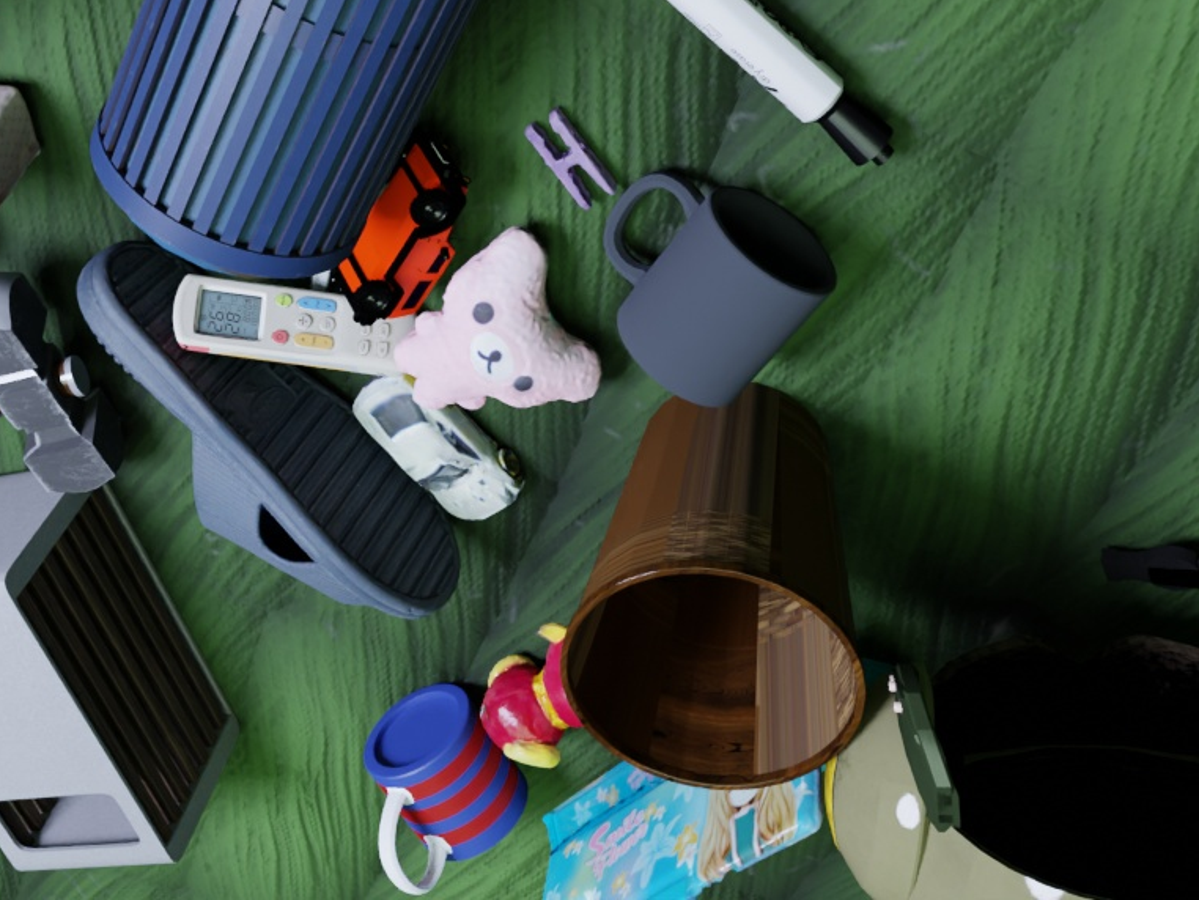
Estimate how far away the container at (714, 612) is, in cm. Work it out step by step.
Edge pixels: (750, 384), (750, 786)
Actual size ~ 19.4 cm
Size in pixels = 786 - 384 = 402 px
Focal length ~ 1440 px
Depth = focal length * actual size / size in pixels = 1440 * 19.4 / 402 = 69.5 cm
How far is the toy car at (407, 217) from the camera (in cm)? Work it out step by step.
Edge pixels: (454, 164), (357, 322)
Actual size ~ 9.1 cm
Size in pixels = sqrt((454 - 357)**2 + (322 - 164)**2) = 185 px
Depth = focal length * actual size / size in pixels = 1440 * 9.1 / 185 = 70.8 cm
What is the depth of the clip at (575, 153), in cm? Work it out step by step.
Edge pixels: (548, 112), (611, 196)
Actual size ~ 5.0 cm
Size in pixels = sqrt((611 - 548)**2 + (196 - 112)**2) = 105 px
Depth = focal length * actual size / size in pixels = 1440 * 5.0 / 105 = 68.6 cm
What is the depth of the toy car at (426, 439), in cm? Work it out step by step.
Edge pixels: (370, 381), (506, 508)
Actual size ~ 10.1 cm
Size in pixels = sqrt((506 - 370)**2 + (508 - 381)**2) = 186 px
Depth = focal length * actual size / size in pixels = 1440 * 10.1 / 186 = 78.2 cm
